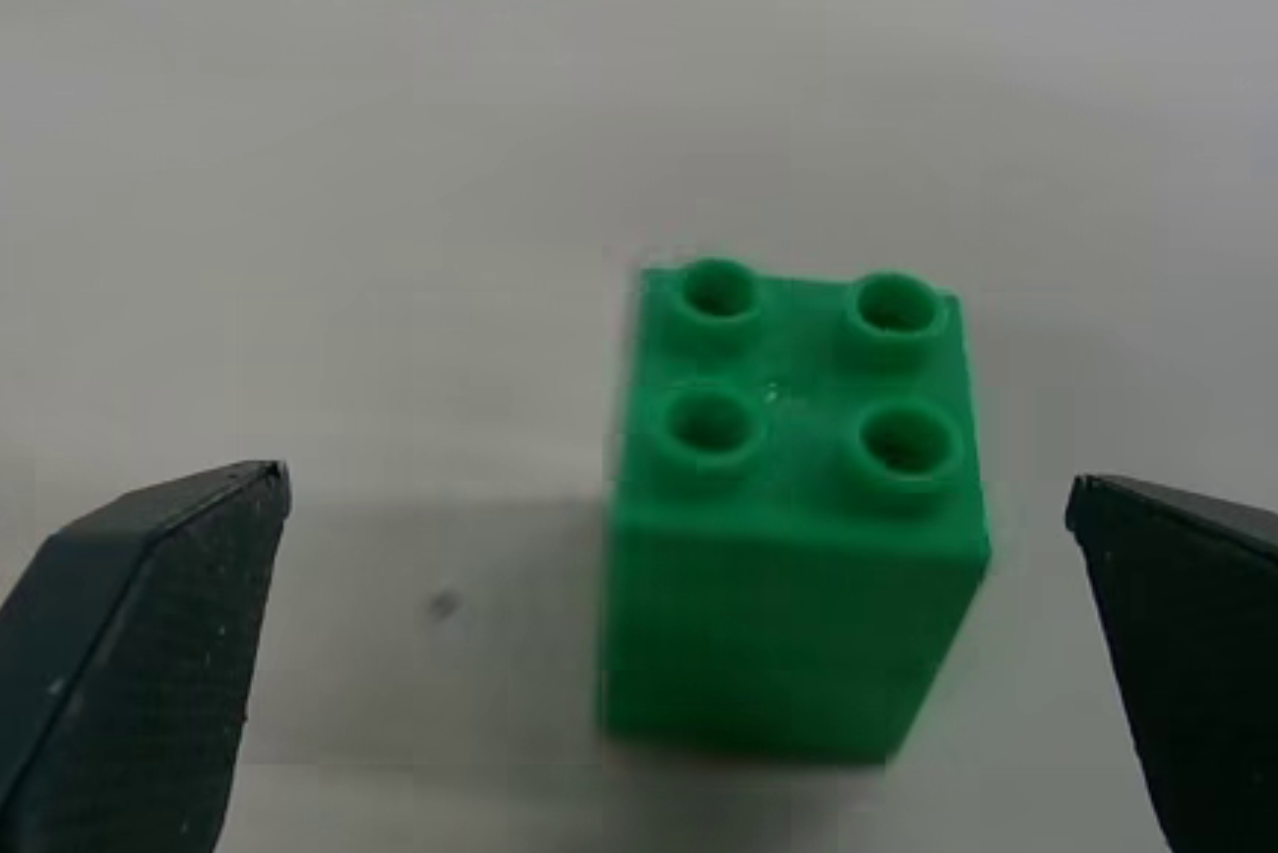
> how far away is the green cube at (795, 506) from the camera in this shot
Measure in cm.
Approx. 9.9 centimeters.
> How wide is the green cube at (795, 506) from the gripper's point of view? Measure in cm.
Approx. 3.1 centimeters.
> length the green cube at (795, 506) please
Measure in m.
Approx. 0.050 meters.
